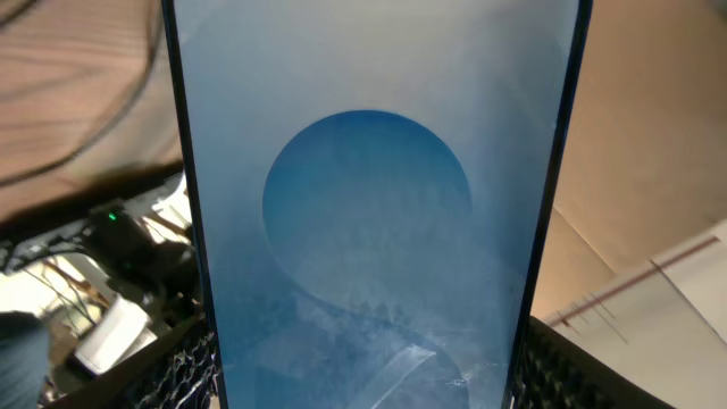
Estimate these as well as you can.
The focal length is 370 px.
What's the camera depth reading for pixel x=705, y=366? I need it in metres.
2.381m
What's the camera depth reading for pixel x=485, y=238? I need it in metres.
0.078m
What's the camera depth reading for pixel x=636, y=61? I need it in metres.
0.681m
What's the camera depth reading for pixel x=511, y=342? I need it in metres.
0.086m
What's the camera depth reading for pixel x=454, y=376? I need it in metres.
0.089m
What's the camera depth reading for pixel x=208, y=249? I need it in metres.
0.079m
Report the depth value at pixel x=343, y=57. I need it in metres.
0.066m
